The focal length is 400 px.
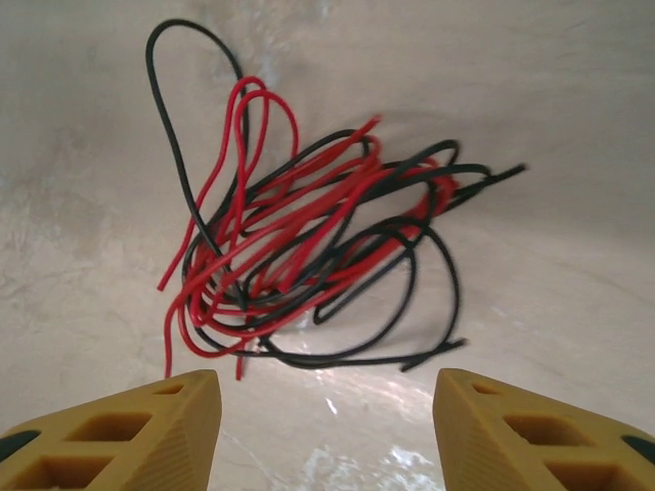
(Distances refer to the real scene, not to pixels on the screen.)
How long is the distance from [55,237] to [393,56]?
0.806 feet

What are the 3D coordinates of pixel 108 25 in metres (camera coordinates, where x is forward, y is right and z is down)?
(0.243, -0.131, -0.132)

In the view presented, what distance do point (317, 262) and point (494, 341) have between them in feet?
0.288

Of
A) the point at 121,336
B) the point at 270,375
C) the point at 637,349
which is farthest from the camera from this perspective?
the point at 121,336

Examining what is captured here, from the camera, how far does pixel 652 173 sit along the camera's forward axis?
156mm

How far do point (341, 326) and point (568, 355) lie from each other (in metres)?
0.102

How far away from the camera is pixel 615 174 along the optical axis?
0.527 ft

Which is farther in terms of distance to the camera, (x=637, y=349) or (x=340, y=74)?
(x=340, y=74)

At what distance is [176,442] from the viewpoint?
7.1 centimetres

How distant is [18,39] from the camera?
0.270m

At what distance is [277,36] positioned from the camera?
0.674 feet

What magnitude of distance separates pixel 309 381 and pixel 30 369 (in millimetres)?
221

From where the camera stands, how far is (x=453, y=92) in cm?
17.9

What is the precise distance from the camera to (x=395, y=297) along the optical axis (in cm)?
19.5

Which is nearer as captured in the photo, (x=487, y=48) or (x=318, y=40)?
(x=487, y=48)

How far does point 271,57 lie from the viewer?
0.208m

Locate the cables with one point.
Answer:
(307, 266)

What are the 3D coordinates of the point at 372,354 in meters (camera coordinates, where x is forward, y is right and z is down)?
(0.201, 0.023, 0.056)
